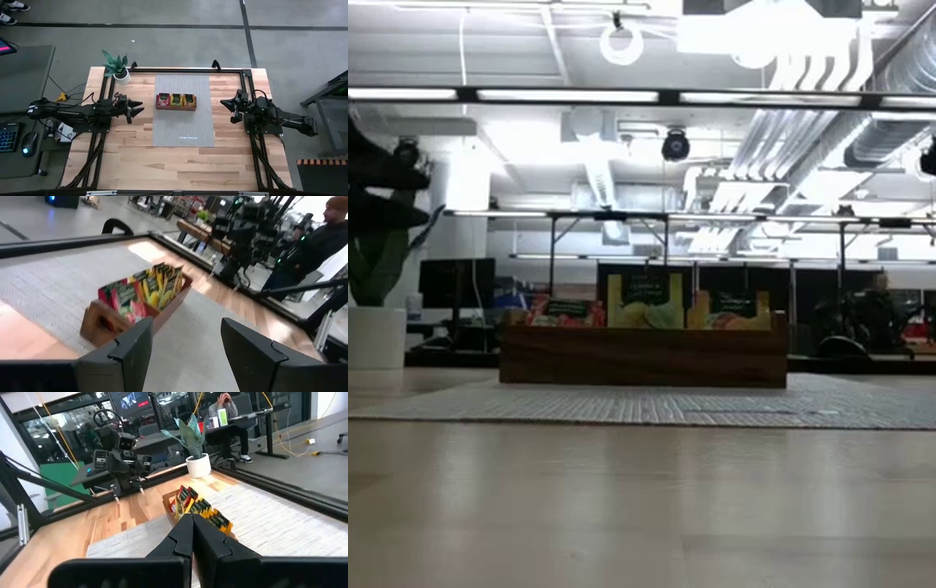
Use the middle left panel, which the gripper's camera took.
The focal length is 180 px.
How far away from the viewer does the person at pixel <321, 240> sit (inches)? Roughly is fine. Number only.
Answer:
57
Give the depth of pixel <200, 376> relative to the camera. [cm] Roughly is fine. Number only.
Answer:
27
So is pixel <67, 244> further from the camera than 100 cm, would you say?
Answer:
No.
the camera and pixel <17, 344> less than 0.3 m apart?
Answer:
Yes.
